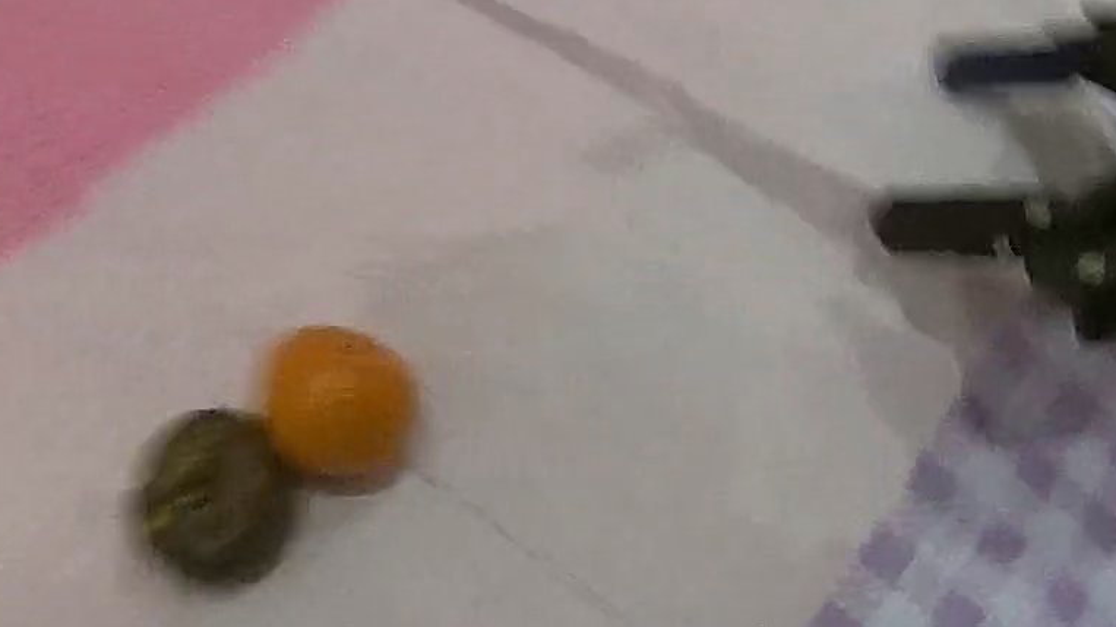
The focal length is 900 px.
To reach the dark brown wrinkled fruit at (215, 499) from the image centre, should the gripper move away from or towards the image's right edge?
away from

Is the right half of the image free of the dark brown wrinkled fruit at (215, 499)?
yes

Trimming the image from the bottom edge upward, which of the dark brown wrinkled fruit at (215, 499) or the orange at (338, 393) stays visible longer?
the orange

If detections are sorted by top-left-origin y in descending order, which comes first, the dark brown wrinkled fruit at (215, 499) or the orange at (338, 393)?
the dark brown wrinkled fruit

